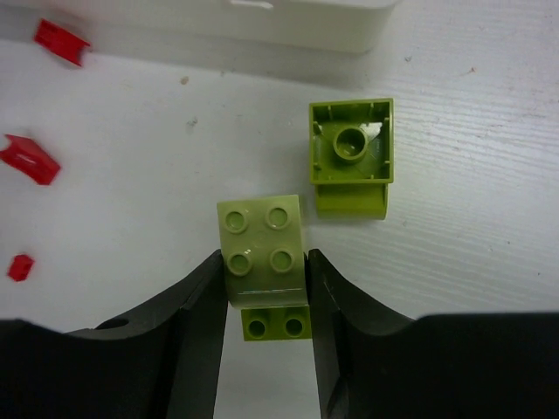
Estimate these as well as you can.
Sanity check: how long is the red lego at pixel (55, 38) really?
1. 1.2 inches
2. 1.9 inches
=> 1. 1.2 inches
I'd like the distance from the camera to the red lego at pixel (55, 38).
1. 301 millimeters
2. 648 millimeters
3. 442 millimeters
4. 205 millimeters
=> 4. 205 millimeters
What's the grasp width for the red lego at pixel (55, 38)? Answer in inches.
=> 0.6 inches
